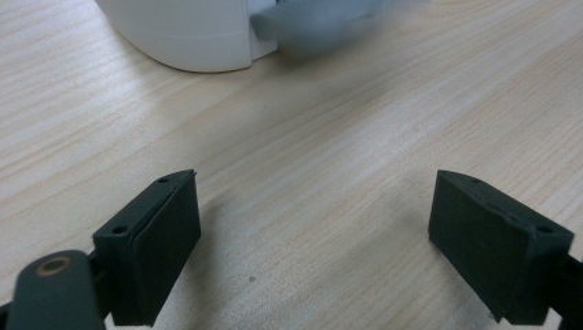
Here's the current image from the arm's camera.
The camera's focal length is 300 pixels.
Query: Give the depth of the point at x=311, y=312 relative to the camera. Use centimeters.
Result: Maybe 9.4 cm.
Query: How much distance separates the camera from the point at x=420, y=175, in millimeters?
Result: The point at x=420, y=175 sits about 119 mm away.
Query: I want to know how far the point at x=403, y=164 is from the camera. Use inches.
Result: It's about 4.8 in away.
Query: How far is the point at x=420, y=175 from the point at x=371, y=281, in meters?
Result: My estimate is 0.047 m.
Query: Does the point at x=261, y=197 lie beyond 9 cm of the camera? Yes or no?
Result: Yes
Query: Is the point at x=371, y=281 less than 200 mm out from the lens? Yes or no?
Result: Yes
